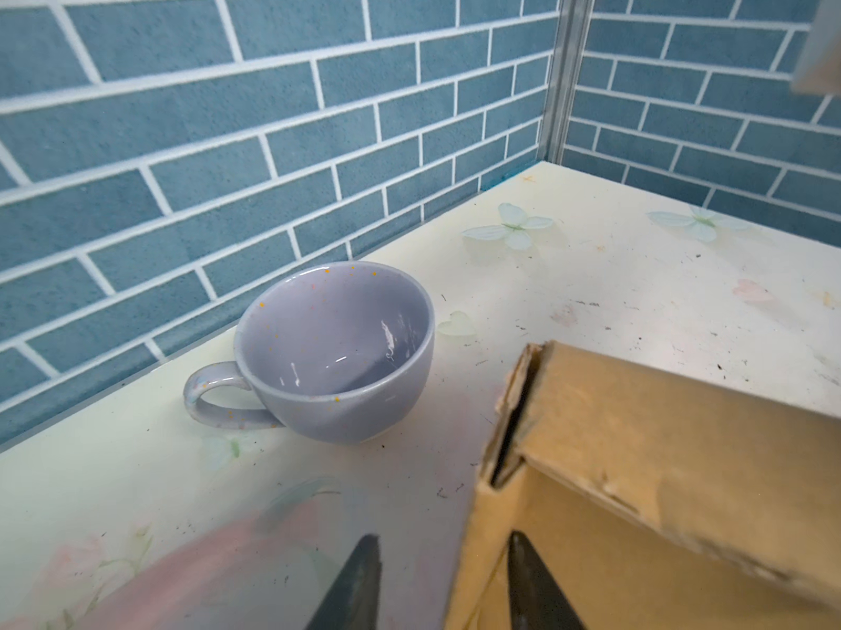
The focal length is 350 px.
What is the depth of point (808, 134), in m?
0.435
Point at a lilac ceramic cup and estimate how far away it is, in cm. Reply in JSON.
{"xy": [335, 335], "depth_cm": 27.9}
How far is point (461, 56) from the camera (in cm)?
42.3
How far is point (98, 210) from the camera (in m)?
0.248
